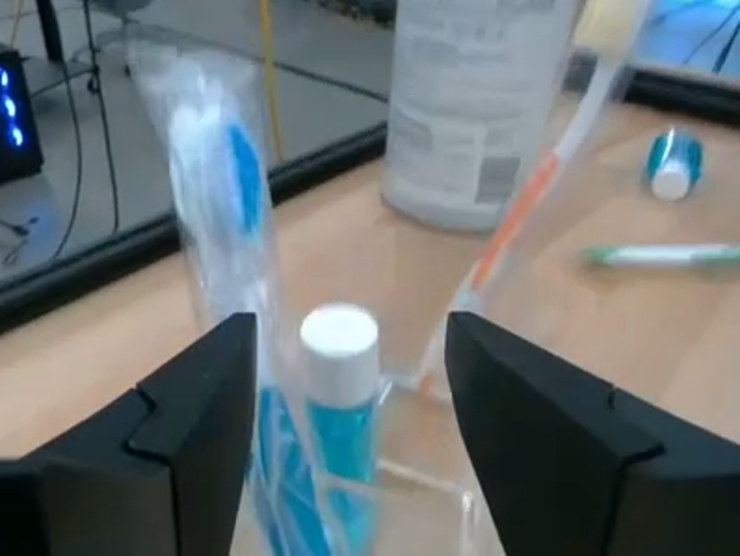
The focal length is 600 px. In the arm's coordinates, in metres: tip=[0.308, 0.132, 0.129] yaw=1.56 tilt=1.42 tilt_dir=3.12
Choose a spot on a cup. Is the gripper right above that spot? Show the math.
Cup: at (424, 443)
Where the gripper would land: below the image
Error right in the image ≈ 0.048 m
Error up in the image ≈ 0.092 m
Image right, in the arm's axes = (cos(yaw), sin(yaw)) = (cos(1.56), sin(1.56)) = (0.011, 1.000)
Image up, in the arm's axes = (-sin(yaw), cos(yaw)) = (-1.000, 0.011)
Move = error right · image right + error up · image up = 0.048 · (0.011, 1.000) + 0.092 · (-1.000, 0.011) = (-0.091, 0.049) m
Goal = tip + move = (0.308, 0.132) + (-0.091, 0.049) = (0.217, 0.181) m
Distance to move = √((-0.091)² + 0.049²) = 0.103 m
Lined up (within 0.02 m)? 0.103 ≥ 0.02, so no
